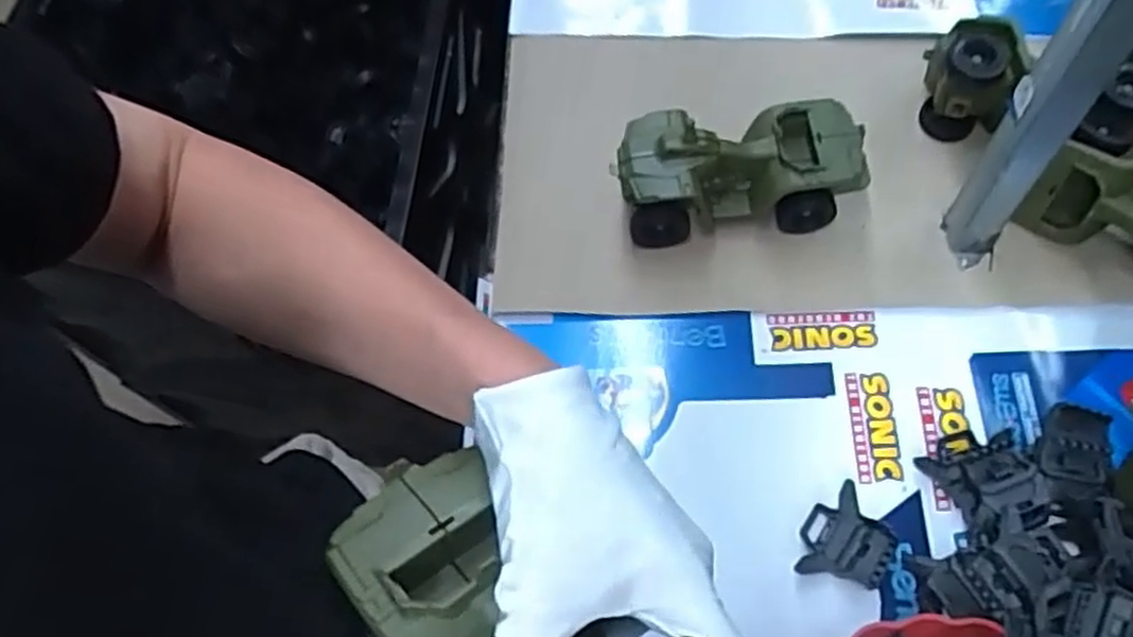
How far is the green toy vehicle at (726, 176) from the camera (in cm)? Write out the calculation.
Edges: (618, 184), (866, 159)
Actual size: about 18.8 cm
Size in the image = sqrt((866 - 618)^2 + (184 - 159)^2) = 249 px
Focal length: about 800 px
Distance from the camera = focal length * actual size / size in the image = 800 * 18.8 / 249 = 60.4 cm
